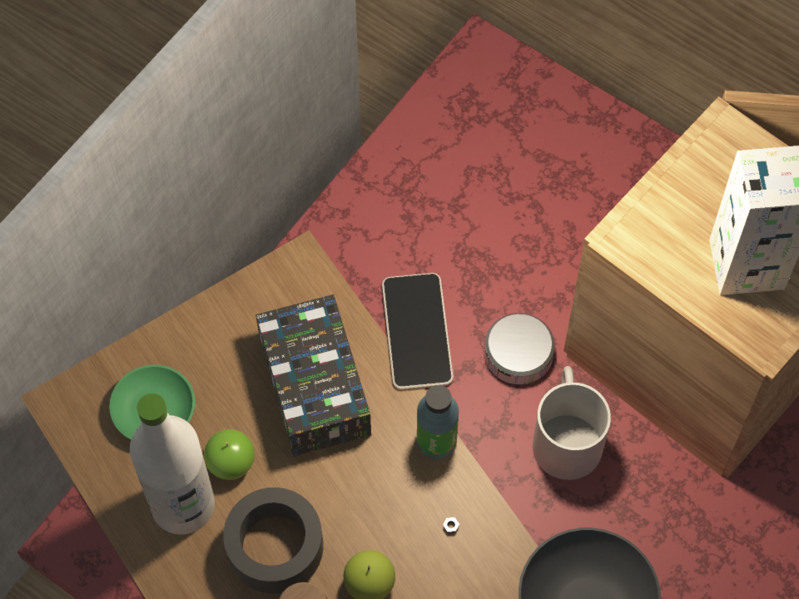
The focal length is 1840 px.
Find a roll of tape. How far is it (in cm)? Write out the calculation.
Position in the image: (260, 510)
Endpoints: (263, 488), (283, 590)
Size in pixels = sqrt((283 - 263)^2 + (590 - 488)^2) = 104 px
Physical size: about 12.0 cm
Depth = focal length * physical size / size in pixels = 1840 * 12.0 / 104 = 212.3 cm
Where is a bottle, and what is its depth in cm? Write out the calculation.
Position in the image: (171, 468)
Endpoints: (137, 474), (201, 452)
Size in pixels = sqrt((201 - 137)^2 + (474 - 452)^2) = 68 px
Physical size: about 7.3 cm
Depth = focal length * physical size / size in pixels = 1840 * 7.3 / 68 = 197.5 cm
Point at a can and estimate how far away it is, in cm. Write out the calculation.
Position in the image: (519, 349)
Endpoints: (519, 313), (519, 383)
Size in pixels = 383 - 313 = 70 px
Physical size: about 8.8 cm
Depth = focal length * physical size / size in pixels = 1840 * 8.8 / 70 = 231.3 cm
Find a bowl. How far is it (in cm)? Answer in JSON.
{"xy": [146, 383], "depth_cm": 225.1}
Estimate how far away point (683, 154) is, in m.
2.056
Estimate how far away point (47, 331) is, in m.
2.426
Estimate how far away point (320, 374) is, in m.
2.187
